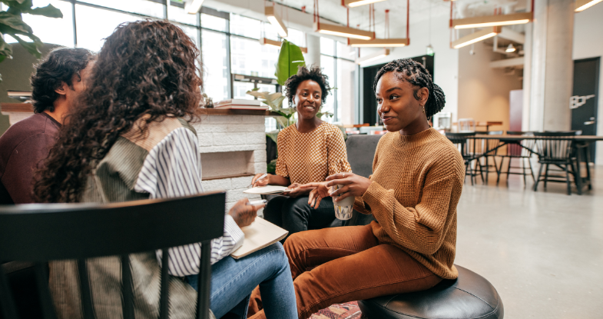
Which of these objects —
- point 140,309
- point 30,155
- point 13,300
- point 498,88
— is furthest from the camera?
point 498,88

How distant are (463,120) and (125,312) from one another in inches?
357

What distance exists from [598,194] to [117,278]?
229 inches

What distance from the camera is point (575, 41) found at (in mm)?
7773

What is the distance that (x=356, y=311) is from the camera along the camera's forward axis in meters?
1.66

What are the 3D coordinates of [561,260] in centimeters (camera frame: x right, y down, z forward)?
(191, 74, 227)

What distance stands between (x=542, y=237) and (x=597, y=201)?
2.00 m

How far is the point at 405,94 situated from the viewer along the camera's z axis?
1156 mm

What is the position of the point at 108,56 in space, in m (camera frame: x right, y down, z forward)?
(-0.47, -0.25, 0.76)

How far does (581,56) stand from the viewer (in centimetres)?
768

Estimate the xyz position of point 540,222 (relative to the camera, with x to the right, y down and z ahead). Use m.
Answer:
(2.45, 0.65, 3.17)

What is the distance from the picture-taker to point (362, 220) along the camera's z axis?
1.65 m

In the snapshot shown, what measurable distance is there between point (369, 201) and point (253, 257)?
451mm

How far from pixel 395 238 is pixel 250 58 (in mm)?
8131

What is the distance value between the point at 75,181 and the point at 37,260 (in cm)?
26

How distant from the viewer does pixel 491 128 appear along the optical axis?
1104 centimetres

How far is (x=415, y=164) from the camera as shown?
114 cm

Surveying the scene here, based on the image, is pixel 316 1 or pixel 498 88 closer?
pixel 316 1

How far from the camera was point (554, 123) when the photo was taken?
5840 mm

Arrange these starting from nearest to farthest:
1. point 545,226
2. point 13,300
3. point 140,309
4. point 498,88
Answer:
1. point 13,300
2. point 140,309
3. point 545,226
4. point 498,88

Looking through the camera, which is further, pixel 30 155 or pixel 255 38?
pixel 255 38

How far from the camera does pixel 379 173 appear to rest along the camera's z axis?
4.35 ft
